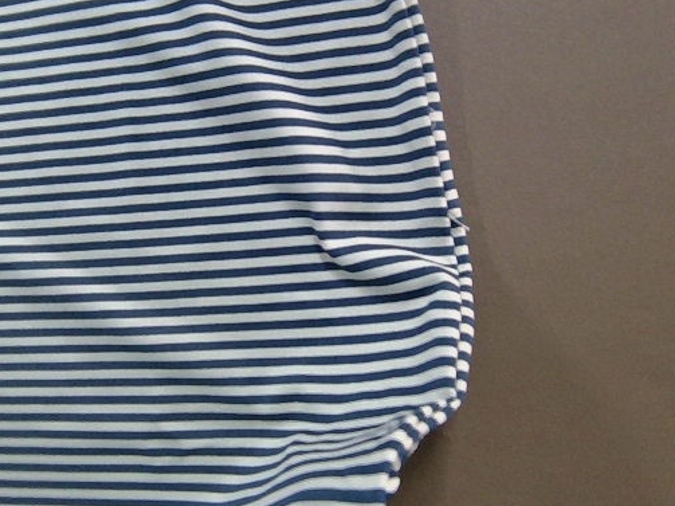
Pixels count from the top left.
Question: Estimate depth: the point at (316, 414). A rough figure will do. Write numbers in words.
Answer: Twenty centimetres.

Question: Estimate depth: the point at (302, 65). A rough figure will do. Write numbers in words.
Answer: Twenty-one centimetres.

Question: Estimate depth: the point at (317, 14). A rough figure will do. Write numbers in words.
Answer: Twenty-one centimetres.

Question: Estimate depth: the point at (432, 274). A rough figure will do. Write numbers in words.
Answer: Twenty centimetres.

Question: Estimate depth: the point at (348, 475). A rough figure will do. Write numbers in words.
Answer: Seventeen centimetres.

